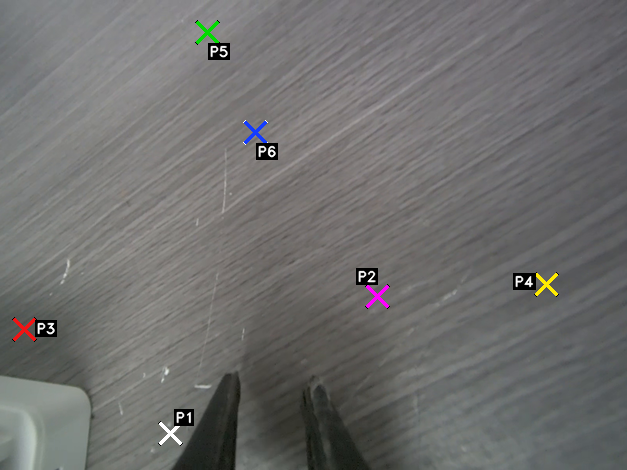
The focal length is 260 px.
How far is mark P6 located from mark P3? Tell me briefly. 149 mm
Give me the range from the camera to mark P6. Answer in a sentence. Its depth is about 118 mm.
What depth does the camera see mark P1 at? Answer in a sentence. It's 103 mm away.
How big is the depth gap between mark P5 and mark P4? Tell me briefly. 30 mm behind.
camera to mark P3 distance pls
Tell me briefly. Estimated at 115 mm.
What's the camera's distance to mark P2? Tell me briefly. Maybe 103 mm.
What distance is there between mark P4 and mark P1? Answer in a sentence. I'd say 150 mm.
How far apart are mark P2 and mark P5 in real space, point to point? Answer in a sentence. It comes to 143 mm.
